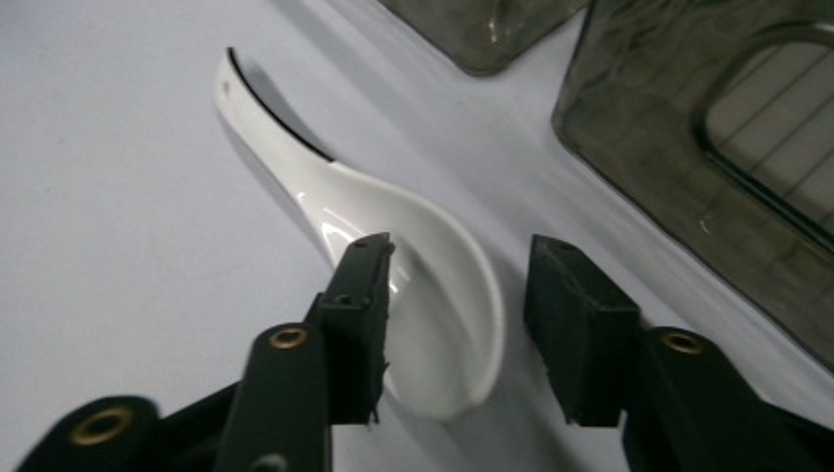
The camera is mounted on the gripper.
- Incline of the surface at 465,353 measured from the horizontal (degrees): 14°
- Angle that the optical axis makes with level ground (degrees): 67°
